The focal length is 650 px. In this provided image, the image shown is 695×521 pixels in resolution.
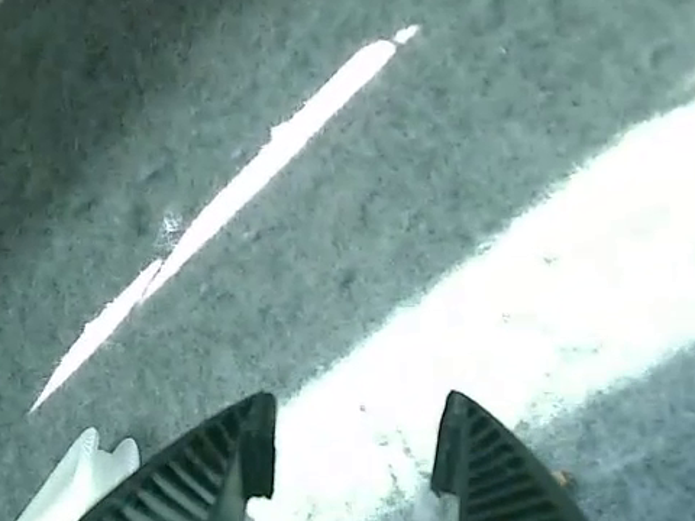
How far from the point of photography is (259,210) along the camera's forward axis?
0.230 meters

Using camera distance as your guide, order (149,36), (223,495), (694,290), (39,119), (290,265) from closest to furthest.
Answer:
(223,495) < (694,290) < (290,265) < (149,36) < (39,119)

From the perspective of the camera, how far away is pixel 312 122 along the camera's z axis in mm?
222

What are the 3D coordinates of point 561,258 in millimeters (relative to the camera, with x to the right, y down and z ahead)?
(59, 0, 182)

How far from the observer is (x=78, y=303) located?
0.269m

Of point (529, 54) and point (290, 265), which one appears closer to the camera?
point (529, 54)

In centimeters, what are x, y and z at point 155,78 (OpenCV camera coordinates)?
(-7.5, -7.1, 25.5)

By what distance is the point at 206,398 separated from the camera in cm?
23.6

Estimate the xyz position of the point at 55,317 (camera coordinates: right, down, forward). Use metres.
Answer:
(-0.125, 0.025, 0.276)

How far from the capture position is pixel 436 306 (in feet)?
0.649

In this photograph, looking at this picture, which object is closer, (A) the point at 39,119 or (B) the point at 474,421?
(B) the point at 474,421

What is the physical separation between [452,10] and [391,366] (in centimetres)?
10.9

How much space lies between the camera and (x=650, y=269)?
0.172m

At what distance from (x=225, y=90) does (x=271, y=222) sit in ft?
0.174

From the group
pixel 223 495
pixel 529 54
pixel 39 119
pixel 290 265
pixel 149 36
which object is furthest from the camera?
pixel 39 119

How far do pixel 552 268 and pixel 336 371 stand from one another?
0.075 meters

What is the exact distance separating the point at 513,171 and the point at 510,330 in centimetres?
4.5

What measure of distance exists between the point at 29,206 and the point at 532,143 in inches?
8.53

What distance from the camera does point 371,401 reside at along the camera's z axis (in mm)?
206

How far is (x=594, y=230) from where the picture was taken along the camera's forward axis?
17.9 centimetres

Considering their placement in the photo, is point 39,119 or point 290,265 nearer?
point 290,265

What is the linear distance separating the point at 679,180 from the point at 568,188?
27mm

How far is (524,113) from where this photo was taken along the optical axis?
189 millimetres
